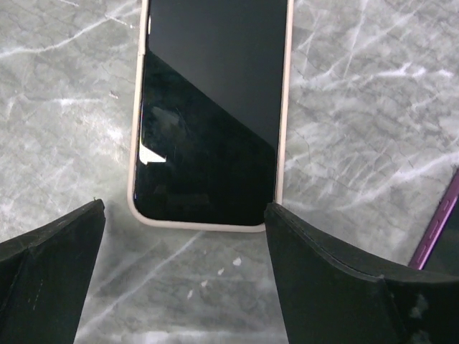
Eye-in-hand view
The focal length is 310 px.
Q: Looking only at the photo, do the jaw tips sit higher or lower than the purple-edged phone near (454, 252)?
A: In the photo, the jaw tips appear higher than the purple-edged phone near (454, 252).
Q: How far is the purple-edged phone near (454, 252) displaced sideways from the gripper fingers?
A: Approximately 14 centimeters right.
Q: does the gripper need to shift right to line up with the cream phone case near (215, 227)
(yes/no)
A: yes
